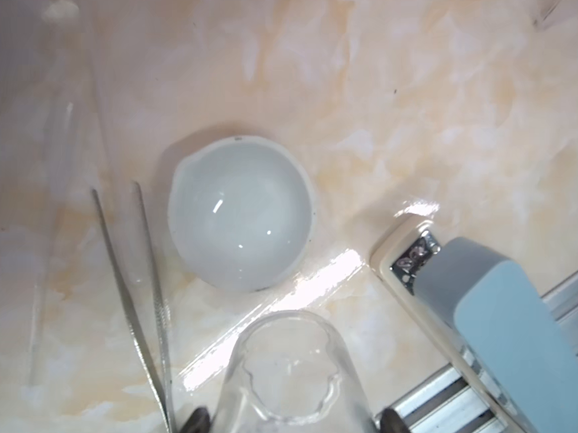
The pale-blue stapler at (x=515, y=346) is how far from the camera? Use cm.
13.1 cm from the camera.

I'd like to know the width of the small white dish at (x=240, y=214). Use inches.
I'd put it at 2.6 in.

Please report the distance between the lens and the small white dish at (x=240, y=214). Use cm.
Depth: 15.9 cm.

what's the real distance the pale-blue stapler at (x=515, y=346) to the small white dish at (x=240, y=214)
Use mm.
My estimate is 125 mm.

